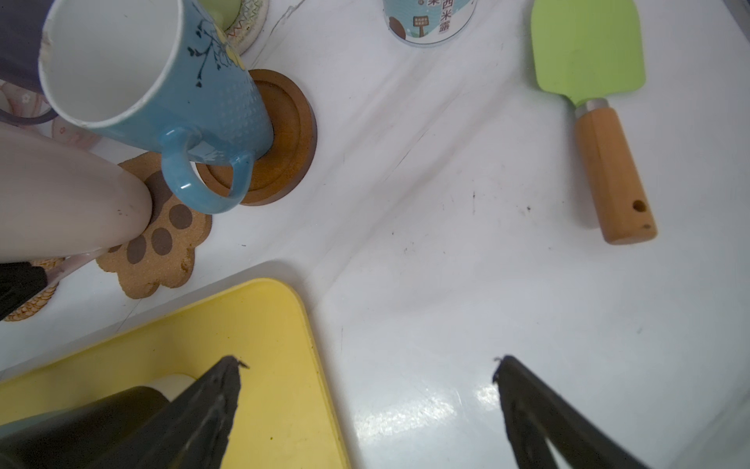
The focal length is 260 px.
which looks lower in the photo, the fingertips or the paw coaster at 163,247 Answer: the fingertips
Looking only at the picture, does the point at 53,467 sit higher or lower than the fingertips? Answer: lower
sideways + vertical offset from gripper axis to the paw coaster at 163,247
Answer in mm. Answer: left: 172mm, down: 33mm
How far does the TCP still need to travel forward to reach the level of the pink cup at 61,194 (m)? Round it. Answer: approximately 0.09m
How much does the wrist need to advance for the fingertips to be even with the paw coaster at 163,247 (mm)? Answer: approximately 134mm
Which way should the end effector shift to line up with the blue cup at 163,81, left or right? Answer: left
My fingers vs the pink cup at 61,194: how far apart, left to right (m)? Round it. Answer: left: 0.18m
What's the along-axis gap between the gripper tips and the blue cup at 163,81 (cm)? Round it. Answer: approximately 7cm
